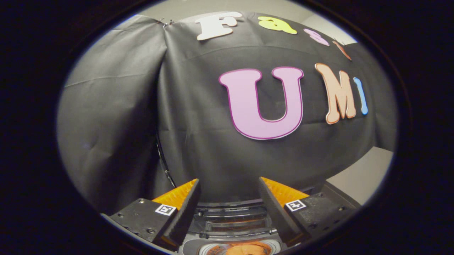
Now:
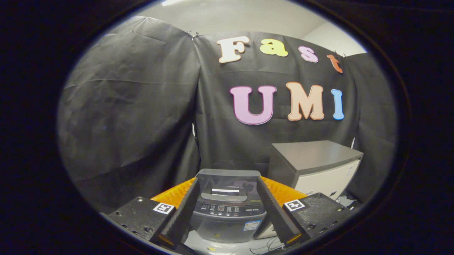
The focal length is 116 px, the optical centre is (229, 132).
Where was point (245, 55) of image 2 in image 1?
[239, 29]
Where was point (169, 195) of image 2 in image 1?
on the gripper
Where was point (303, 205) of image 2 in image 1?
on the gripper
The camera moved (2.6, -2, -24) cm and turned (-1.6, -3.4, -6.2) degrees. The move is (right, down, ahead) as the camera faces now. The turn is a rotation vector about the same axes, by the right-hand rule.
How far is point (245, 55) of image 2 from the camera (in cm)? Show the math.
Match in image 1: (239, 29)
Lens distortion: too large to triangulate
Depth by eye ≈ 51.9 cm
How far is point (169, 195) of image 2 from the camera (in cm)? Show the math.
Match in image 1: it moves with the camera, so can't triangulate
Depth by eye ≈ 8.6 cm
